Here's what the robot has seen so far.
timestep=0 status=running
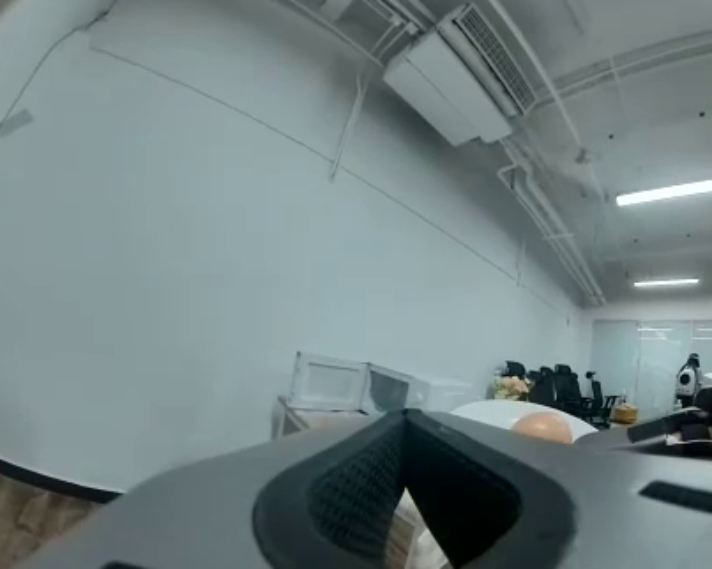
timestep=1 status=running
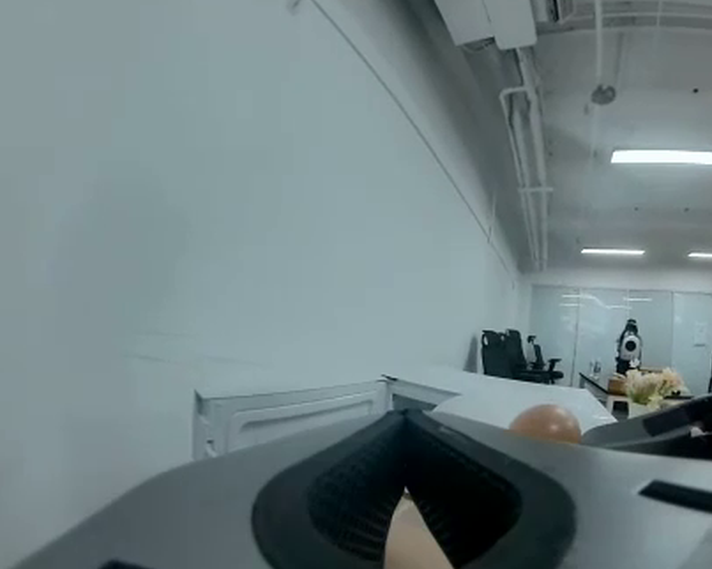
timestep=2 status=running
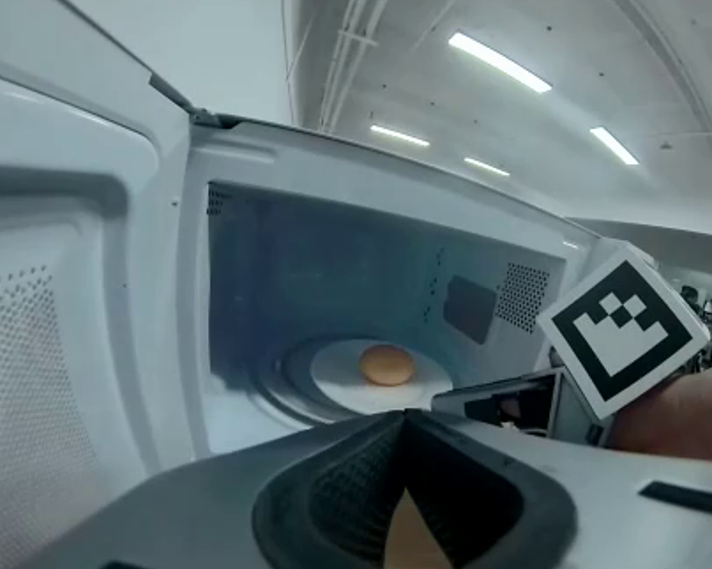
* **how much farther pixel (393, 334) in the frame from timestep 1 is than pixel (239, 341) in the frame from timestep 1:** 55 centimeters.
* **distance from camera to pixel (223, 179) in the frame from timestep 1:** 58 centimeters.
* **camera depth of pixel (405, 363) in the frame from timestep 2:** 27 centimeters.
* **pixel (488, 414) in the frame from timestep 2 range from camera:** 15 centimeters.
